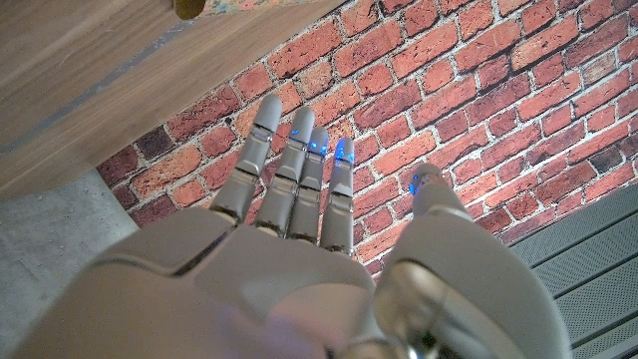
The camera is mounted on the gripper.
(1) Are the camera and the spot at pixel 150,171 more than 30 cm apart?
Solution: yes
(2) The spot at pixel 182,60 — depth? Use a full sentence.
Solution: As far as I can tell, the spot at pixel 182,60 is 35.5 cm from the camera.
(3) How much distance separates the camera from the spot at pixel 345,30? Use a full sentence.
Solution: Relative to the camera, the spot at pixel 345,30 sits at a depth of 53.5 cm.
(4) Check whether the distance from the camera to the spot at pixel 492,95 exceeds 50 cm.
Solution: yes
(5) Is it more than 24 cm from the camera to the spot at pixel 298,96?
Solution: yes
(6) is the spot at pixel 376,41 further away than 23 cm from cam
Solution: yes
